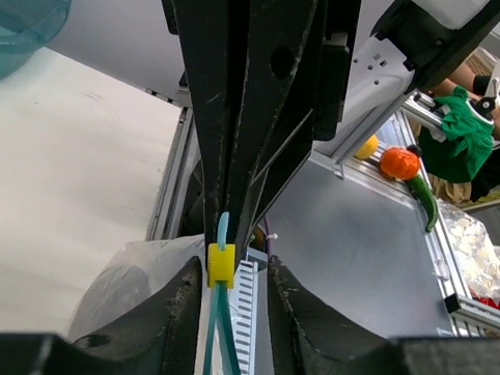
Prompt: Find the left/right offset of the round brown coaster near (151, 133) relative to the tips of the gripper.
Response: I can't tell, because I don't see any round brown coaster.

